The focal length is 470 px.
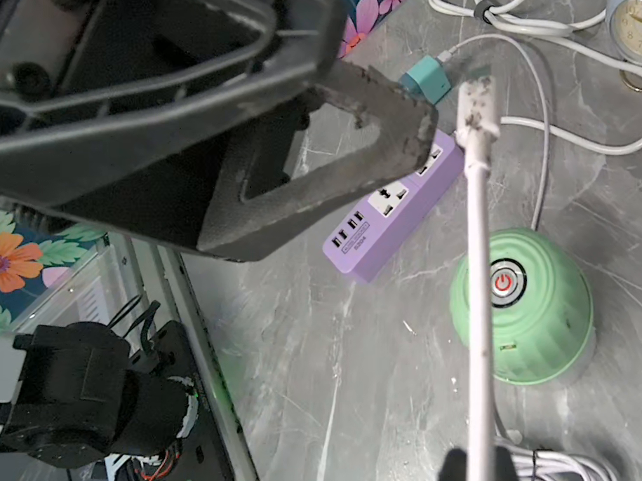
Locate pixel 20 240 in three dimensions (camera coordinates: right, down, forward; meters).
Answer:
(-0.358, -0.006, 0.737)

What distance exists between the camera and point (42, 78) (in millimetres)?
120

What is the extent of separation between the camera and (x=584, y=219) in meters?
0.357

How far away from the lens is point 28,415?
413 mm

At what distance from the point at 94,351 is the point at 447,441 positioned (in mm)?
288

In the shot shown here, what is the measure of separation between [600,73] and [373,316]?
314mm

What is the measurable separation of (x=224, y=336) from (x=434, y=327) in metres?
0.244

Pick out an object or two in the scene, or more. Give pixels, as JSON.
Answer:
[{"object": "white cord", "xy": [475, 190]}]

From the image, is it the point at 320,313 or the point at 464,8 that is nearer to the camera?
the point at 320,313

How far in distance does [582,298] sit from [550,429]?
4.32 inches

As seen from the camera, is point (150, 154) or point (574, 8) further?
point (574, 8)

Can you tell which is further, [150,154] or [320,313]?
[320,313]

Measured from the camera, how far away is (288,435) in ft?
1.493

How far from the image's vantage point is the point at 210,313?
586 mm

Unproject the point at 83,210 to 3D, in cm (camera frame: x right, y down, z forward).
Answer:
(-5.5, -0.8, 13.9)

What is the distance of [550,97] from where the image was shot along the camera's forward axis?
16.84 inches

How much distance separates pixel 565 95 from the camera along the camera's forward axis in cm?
41.6

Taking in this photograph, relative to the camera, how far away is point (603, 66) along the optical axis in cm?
40.3
